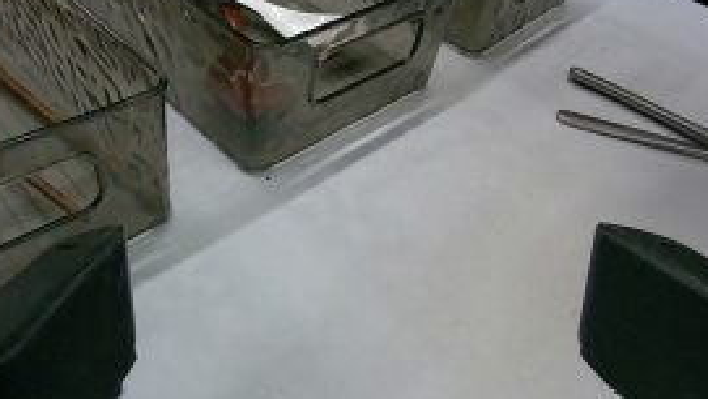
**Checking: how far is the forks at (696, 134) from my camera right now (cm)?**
approximately 37.6 cm

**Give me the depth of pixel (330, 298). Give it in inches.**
approximately 9.8 in

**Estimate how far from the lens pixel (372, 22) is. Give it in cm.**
approximately 27.9 cm

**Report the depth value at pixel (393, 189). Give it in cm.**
approximately 30.2 cm

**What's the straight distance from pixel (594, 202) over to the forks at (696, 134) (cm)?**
approximately 10.9 cm

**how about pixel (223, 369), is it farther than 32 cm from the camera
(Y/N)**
N

